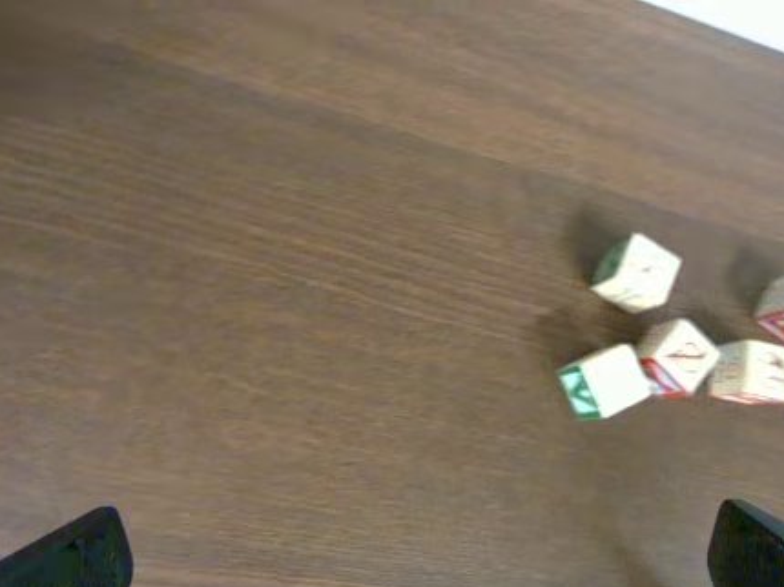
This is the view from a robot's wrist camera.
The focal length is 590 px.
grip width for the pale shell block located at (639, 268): 39 mm.
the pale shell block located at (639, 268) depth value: 321 mm.
